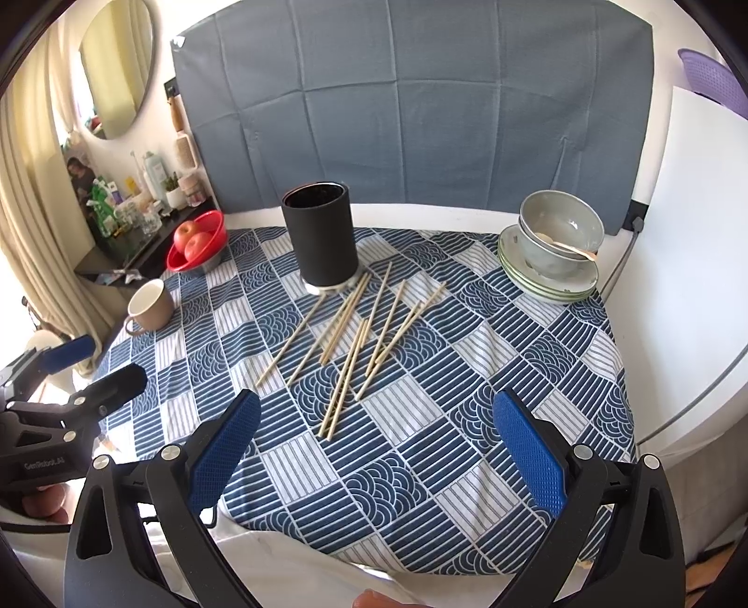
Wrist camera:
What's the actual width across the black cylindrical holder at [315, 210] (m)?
0.099 m
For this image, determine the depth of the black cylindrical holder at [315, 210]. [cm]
38.6 cm
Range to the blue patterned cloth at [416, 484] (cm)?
27.7 cm
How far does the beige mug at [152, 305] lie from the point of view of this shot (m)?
0.428 m
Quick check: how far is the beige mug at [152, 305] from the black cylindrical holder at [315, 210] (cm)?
36.4 cm
